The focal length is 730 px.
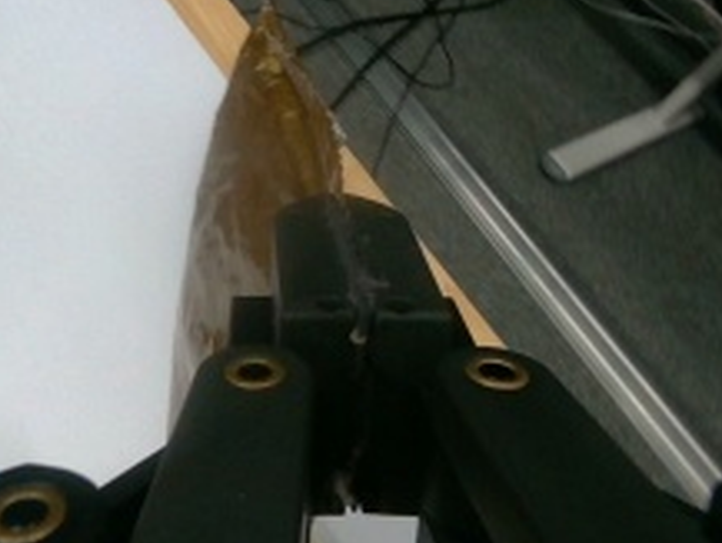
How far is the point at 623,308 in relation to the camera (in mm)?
1415

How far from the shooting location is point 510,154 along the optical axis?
1512mm

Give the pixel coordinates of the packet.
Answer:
(251, 184)

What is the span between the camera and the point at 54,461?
354 millimetres

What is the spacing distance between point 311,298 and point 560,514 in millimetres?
37

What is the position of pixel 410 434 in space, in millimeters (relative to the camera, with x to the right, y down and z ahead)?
(5, 18, 85)

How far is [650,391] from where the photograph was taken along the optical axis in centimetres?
134.1

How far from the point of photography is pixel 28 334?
0.38m

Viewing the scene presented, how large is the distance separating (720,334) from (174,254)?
129.4 centimetres

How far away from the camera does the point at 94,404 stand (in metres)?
0.38

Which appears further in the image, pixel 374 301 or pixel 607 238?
pixel 607 238

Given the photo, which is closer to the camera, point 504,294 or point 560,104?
point 504,294

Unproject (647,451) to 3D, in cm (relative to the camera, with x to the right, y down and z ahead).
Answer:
(46.2, 29.2, 128.0)

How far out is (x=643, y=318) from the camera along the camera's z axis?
1.42 m

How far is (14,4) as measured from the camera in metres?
0.48

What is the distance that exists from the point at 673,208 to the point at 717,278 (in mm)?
164

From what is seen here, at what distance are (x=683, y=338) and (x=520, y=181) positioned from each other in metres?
0.41

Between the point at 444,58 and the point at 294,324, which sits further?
the point at 444,58
